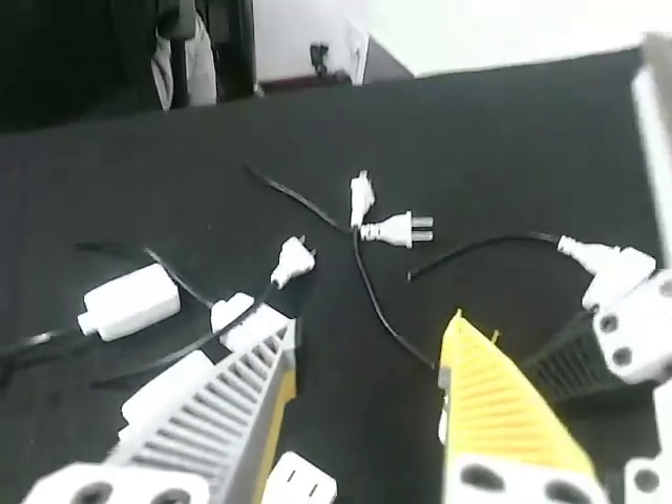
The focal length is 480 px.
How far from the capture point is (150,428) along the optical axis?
0.084m

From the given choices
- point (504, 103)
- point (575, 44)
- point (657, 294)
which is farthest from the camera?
point (575, 44)

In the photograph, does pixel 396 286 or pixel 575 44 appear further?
pixel 575 44

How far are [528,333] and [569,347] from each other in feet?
0.550

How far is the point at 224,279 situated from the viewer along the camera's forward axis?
12.91 inches

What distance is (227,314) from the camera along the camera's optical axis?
0.950ft

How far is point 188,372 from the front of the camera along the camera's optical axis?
0.261 meters

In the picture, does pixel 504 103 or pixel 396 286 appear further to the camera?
pixel 504 103

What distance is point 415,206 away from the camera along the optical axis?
0.389 metres

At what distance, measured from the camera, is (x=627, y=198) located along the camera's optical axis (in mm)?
409

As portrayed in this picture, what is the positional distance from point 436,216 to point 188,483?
0.335 metres

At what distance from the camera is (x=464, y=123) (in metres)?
0.474

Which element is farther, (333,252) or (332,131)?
(332,131)

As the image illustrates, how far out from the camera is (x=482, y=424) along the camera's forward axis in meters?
0.090

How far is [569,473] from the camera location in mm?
74

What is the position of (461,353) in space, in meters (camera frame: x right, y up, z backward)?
(0.030, -0.024, -0.107)

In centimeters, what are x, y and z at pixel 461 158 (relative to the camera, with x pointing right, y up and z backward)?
(12.4, 8.0, -43.6)

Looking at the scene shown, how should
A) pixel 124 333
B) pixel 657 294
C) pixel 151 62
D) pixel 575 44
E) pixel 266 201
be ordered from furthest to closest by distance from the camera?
pixel 575 44 > pixel 151 62 > pixel 266 201 > pixel 124 333 > pixel 657 294

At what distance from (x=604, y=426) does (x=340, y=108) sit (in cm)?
34.9

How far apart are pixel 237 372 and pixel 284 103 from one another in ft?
1.359

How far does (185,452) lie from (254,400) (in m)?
0.018

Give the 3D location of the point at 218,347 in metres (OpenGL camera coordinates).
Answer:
(-0.065, -0.062, -0.292)

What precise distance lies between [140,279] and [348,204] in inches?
6.63
